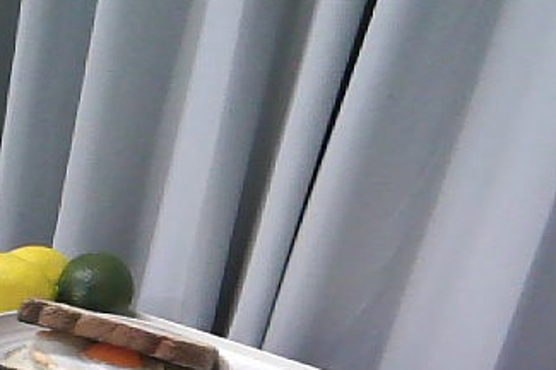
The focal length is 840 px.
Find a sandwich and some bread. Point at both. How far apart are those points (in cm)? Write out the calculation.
Sandwich: pixel (89, 355), depth ≈ 62.6 cm
Bread: pixel (112, 329), depth ≈ 61.8 cm
Offset across the image ≈ 2.7 cm
Depth offset = 62.6 - 61.8 = 0.8 cm
Straight-line distance = sqrt(offset across the image^2 + depth offset^2) = sqrt(2.7^2 + 0.8^2) = 2.8 cm
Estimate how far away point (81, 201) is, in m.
0.871
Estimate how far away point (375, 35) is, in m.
0.754
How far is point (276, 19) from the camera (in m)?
0.804
